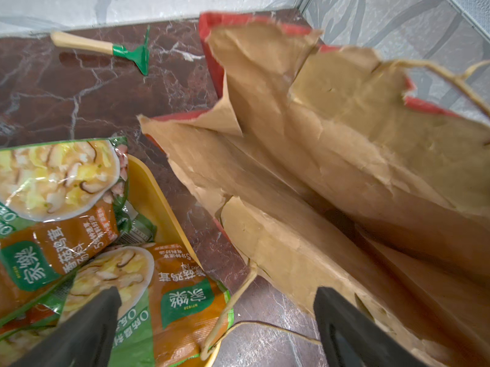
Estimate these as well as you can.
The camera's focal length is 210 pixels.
If you were moving the wooden handle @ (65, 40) instead, would you move it left or right, as the camera sees it, to put it dead centre?
a. left
b. right
-> b
If the rule is 'grab the wooden handle unless it is farther from the camera than the packet @ (20, 207)', should the wooden handle be grabbed?
a. yes
b. no
-> b
If you ran a tape measure from the lens to each object, which of the packet @ (20, 207) or the wooden handle would give the smaller reading?
a. the packet
b. the wooden handle
-> a
Were the wooden handle moved across to the gripper's other side, would it appear right of the gripper in the image?
a. yes
b. no
-> a
